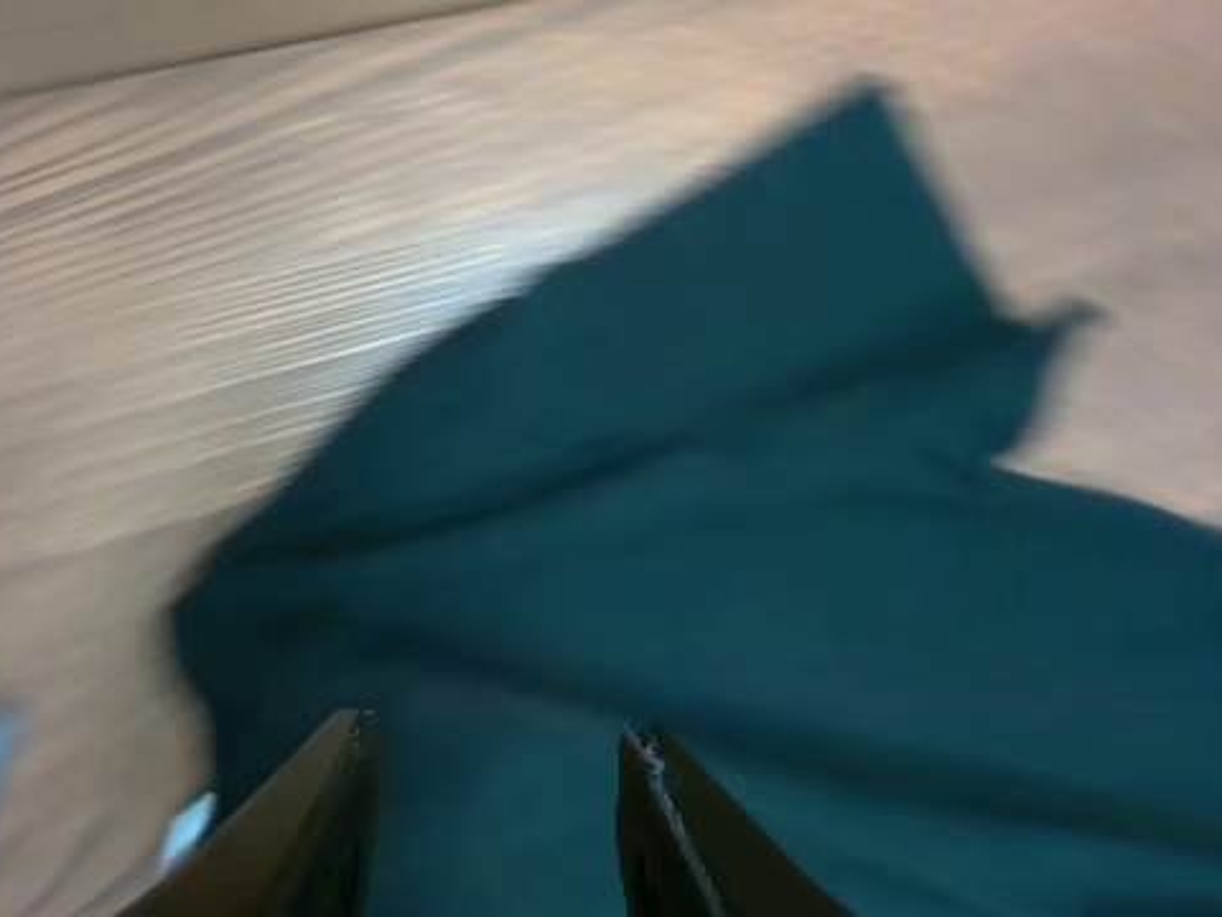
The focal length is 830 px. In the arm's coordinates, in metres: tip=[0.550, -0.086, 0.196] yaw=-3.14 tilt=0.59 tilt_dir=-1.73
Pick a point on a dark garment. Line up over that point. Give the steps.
Dark garment: at (663, 518)
Spot straight below the gripper: (441, 625)
Offset right in the image ≈ 0.080 m
Offset up in the image ≈ 0.039 m
Image right, in the arm's axes = (cos(yaw), sin(yaw)) = (cos(-3.14), sin(-3.14)) = (-1.000, -0.002)
Image up, in the arm's axes = (-sin(yaw), cos(yaw)) = (0.002, -1.000)
Move = offset right × image right + offset up × image up = 0.080 × (-1.000, -0.002) + 0.039 × (0.002, -1.000) = (-0.080, -0.039) m
New position = tip + move = (0.550, -0.086) + (-0.080, -0.039) = (0.470, -0.125) m
Length of the move = √((-0.080)² + (-0.039)²) = 0.089 m
Lined up to begin with (within 0.02 m)? 0.089 ≥ 0.02, so no
